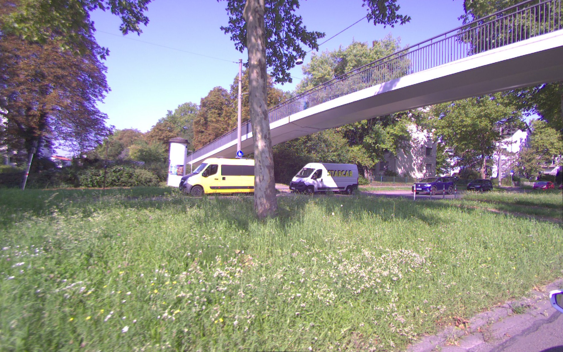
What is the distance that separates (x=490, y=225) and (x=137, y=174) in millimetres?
22642

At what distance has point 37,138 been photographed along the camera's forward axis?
812 inches

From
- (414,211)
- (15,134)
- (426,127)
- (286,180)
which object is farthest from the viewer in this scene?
(426,127)

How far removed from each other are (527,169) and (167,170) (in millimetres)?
76023

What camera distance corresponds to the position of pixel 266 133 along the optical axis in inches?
218

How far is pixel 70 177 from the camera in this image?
20.6 m

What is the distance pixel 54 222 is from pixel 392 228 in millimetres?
5772

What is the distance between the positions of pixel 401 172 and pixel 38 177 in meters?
45.1

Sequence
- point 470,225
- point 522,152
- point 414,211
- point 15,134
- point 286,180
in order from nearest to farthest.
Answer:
point 470,225 < point 414,211 < point 15,134 < point 286,180 < point 522,152

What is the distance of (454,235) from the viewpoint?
5424 mm

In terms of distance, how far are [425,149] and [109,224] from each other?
5474 cm

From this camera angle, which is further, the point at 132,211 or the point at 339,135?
the point at 339,135

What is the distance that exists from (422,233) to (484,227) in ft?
7.47

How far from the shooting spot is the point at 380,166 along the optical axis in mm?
48157

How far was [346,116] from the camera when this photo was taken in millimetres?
19408

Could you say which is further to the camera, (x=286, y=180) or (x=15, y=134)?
(x=286, y=180)

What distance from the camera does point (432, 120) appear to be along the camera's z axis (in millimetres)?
42963

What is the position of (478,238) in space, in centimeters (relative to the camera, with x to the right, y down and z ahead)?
(361, 107, 535)

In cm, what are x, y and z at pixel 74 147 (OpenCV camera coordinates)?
(-1544, -214, 2136)

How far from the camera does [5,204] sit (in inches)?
232

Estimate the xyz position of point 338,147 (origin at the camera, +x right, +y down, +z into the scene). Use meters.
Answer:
(6.20, -3.26, 32.64)

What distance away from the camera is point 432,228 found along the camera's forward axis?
228 inches

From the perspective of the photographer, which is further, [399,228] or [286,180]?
[286,180]
